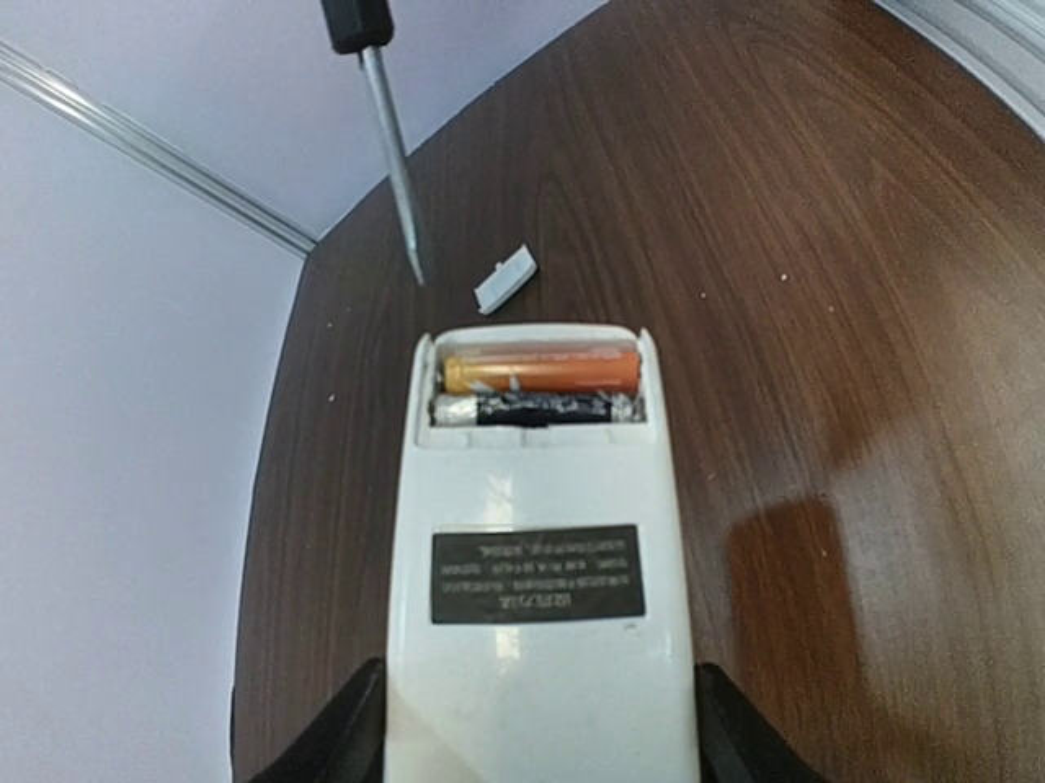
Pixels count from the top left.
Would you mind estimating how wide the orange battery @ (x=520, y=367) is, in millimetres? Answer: The orange battery @ (x=520, y=367): about 11 mm.
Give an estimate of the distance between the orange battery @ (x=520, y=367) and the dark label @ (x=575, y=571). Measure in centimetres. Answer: Roughly 4.8 cm.
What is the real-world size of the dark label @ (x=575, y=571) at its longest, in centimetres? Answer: It's about 3.6 cm long.
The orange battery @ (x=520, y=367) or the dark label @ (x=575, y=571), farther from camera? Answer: That would be the orange battery.
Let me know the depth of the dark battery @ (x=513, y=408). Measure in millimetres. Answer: Somewhere near 114 mm.
